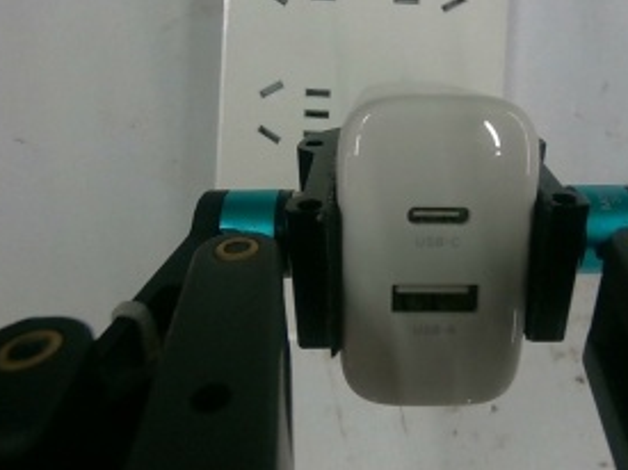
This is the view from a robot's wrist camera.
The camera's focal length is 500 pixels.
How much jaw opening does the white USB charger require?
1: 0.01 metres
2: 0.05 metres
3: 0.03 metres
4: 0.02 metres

3

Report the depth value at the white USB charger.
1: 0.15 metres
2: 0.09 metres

2

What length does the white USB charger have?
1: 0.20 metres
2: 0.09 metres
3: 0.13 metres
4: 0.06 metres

4

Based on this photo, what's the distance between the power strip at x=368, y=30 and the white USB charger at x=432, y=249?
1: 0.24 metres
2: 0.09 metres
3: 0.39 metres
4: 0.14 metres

2

